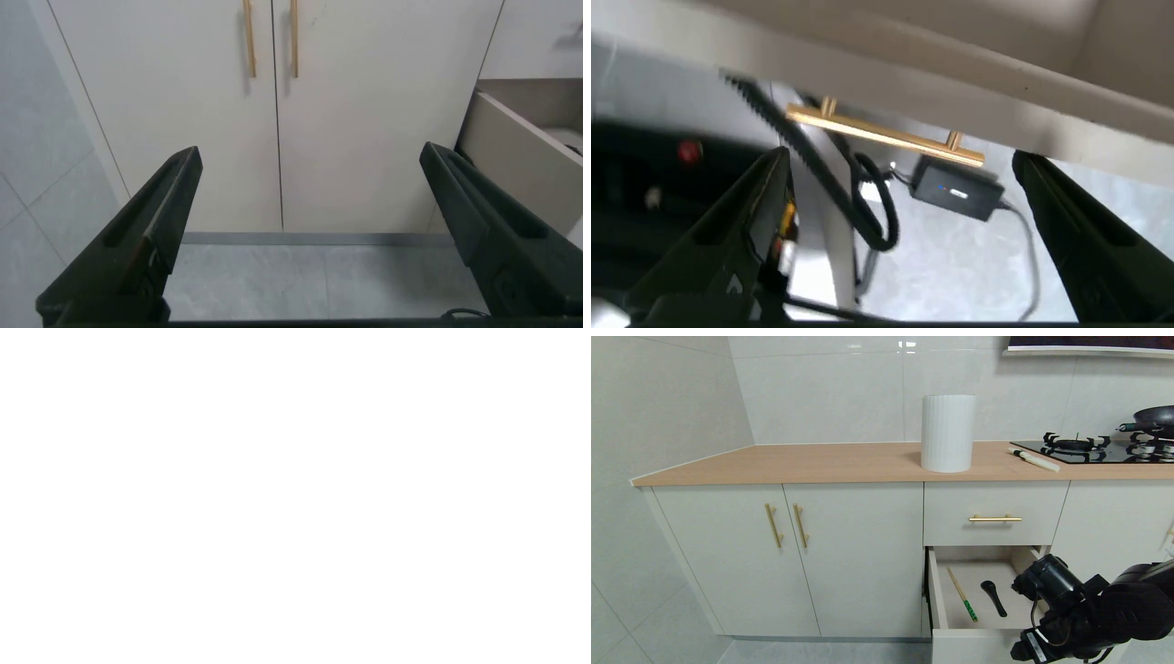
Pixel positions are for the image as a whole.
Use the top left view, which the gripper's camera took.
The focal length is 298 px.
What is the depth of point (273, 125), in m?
0.665
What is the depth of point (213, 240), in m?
0.970
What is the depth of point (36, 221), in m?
0.544
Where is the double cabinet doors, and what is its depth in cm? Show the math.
Position in the image: (273, 109)
Endpoints: (97, 116), (463, 116)
Size in pixels = 463 - 97 = 366 px
True size ~ 80.6 cm
Distance = focal length * true size / size in pixels = 298 * 80.6 / 366 = 65.6 cm
